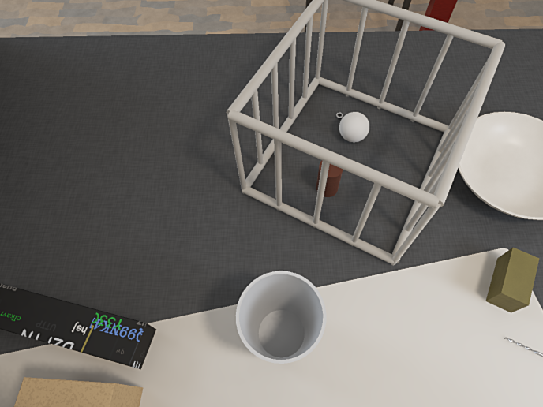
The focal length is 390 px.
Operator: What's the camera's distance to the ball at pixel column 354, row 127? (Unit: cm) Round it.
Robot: 54 cm
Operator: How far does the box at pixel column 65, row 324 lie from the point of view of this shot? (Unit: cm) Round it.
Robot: 42 cm
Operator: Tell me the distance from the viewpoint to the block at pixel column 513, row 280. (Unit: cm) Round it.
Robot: 43 cm
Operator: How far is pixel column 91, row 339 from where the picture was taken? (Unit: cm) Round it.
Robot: 42 cm
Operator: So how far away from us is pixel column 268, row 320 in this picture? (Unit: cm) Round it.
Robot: 45 cm
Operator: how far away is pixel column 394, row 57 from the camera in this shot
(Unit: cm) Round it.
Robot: 51 cm
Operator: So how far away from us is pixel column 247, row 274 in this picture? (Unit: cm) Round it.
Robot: 49 cm
